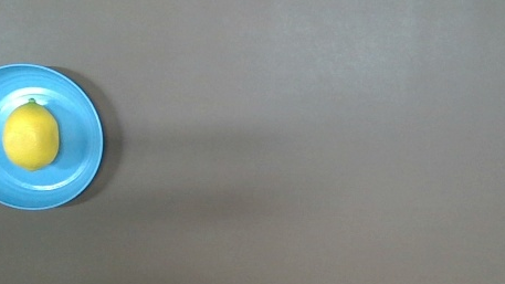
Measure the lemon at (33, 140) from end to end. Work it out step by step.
Physical size ≈ 7.3 cm
Opposite edges: (9, 116), (52, 159)
Size in the image = √((52 - 9)² + (159 - 116)²) = 61 px
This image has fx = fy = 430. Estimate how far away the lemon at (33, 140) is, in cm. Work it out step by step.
Depth = focal length × physical size / size in the image = 430 × 7.3 / 61 = 51.5 cm
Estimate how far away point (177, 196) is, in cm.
61.0
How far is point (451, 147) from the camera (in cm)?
61.0
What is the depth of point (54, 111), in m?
0.58
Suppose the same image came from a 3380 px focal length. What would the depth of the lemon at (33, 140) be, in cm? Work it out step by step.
Depth = focal length × physical size / size in the image = 3380 × 7.3 / 61 = 404.5 cm
